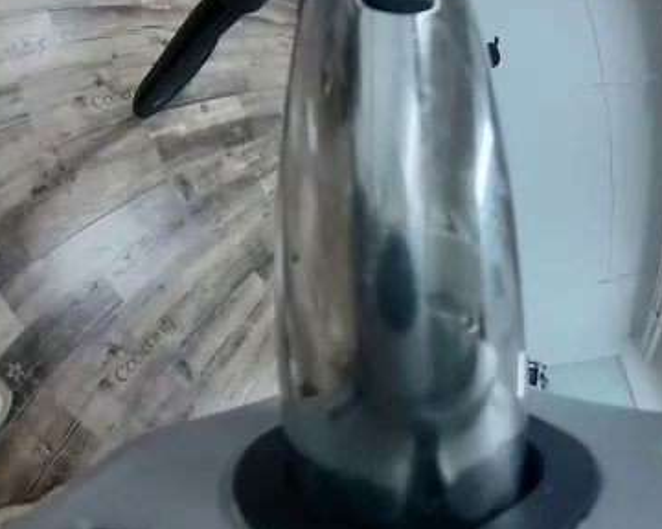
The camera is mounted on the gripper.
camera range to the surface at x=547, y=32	1.474 metres
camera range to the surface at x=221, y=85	0.921 metres
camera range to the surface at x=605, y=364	2.805 metres
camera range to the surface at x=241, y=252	0.957 metres
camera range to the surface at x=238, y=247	0.947 metres
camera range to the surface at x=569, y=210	2.286 metres
